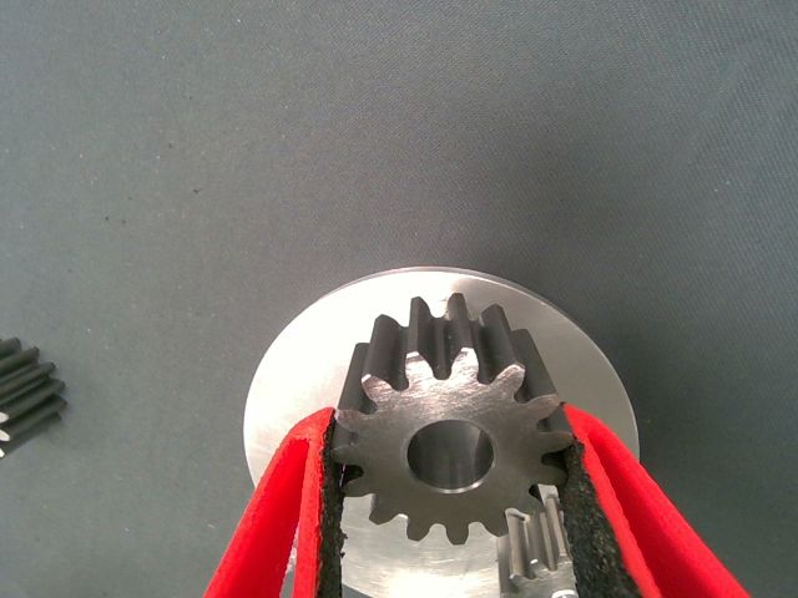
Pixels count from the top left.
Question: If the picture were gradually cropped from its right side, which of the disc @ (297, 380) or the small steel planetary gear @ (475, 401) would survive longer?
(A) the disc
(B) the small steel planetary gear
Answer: A

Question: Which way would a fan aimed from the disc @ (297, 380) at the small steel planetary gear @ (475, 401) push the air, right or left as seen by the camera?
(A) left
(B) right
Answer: B

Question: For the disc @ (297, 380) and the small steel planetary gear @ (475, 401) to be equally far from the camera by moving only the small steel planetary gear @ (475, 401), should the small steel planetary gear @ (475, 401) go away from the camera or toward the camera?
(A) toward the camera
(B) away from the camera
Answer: B

